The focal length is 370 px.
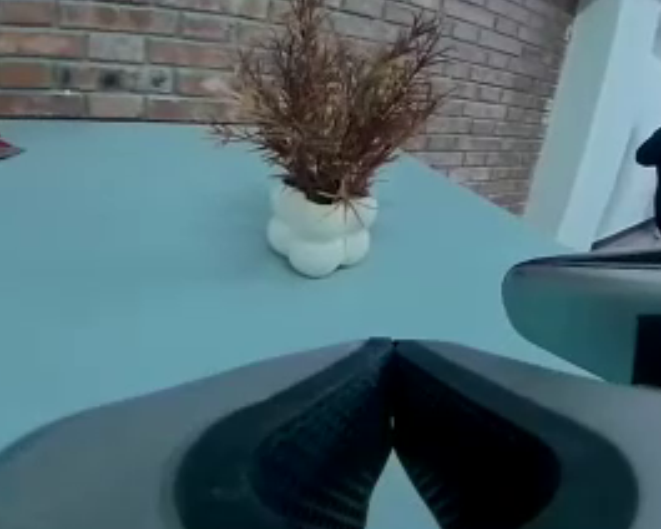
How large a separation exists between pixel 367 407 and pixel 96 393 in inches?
7.97

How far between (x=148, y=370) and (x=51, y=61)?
660 millimetres

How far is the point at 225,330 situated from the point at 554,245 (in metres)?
0.442

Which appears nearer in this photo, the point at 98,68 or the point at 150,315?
the point at 150,315

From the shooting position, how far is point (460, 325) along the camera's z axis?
0.326 metres

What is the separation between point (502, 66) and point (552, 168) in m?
0.527

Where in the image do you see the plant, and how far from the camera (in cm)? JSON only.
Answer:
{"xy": [325, 86], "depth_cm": 25.6}

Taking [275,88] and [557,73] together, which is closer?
[275,88]

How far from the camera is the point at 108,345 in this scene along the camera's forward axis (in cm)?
25.5

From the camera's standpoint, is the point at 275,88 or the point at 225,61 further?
the point at 225,61

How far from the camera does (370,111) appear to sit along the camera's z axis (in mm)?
269

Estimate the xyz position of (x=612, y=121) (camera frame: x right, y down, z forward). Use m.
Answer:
(1.116, -0.515, 1.161)

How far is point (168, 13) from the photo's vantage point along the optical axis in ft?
1.949

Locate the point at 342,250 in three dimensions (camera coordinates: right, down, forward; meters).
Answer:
(0.012, -0.013, 0.361)

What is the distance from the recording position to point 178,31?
622 millimetres

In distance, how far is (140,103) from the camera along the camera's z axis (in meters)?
0.672

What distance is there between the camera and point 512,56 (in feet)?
3.328

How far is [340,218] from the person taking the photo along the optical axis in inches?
13.19
